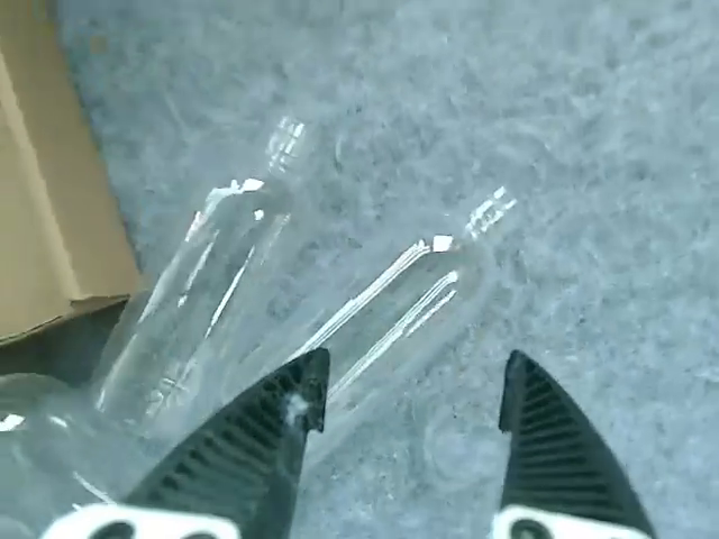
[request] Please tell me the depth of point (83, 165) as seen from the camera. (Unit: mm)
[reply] 180
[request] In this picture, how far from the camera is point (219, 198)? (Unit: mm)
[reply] 190
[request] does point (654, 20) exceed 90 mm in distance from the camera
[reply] Yes
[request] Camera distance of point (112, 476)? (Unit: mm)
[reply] 197
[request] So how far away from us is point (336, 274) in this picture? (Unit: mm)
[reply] 186
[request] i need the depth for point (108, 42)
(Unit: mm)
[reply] 195
